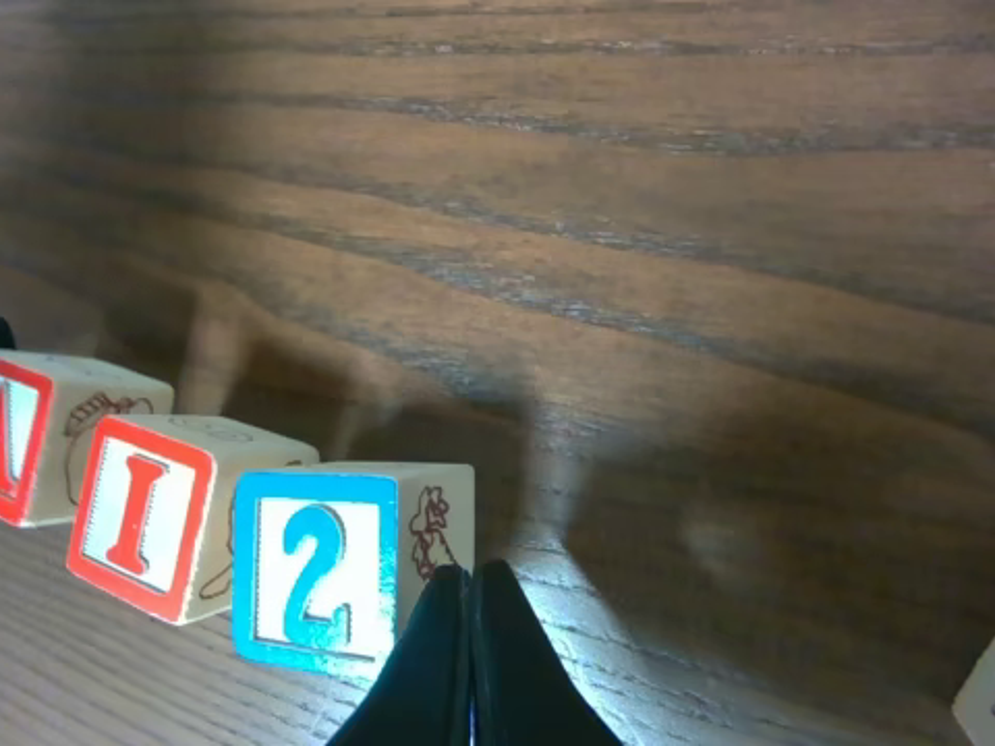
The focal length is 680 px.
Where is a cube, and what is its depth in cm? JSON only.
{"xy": [351, 527], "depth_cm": 9.8}
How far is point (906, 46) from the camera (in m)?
0.10
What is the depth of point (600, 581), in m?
0.11
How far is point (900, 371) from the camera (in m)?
0.10
